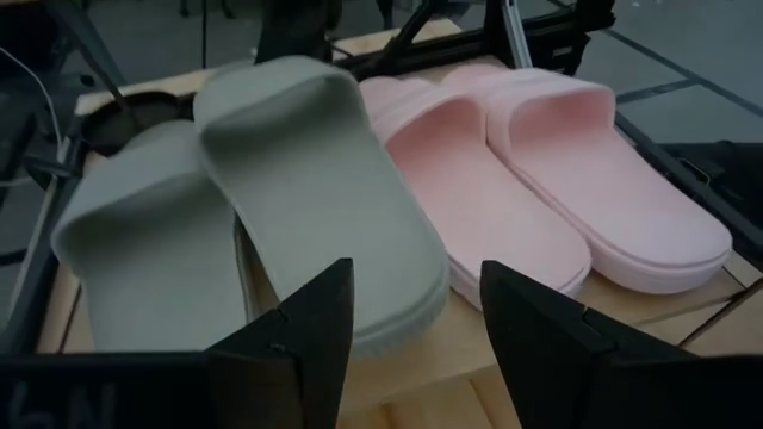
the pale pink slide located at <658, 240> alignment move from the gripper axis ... 14.5 cm right, then 3.1 cm down
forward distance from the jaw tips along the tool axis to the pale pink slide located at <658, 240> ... 10.4 cm
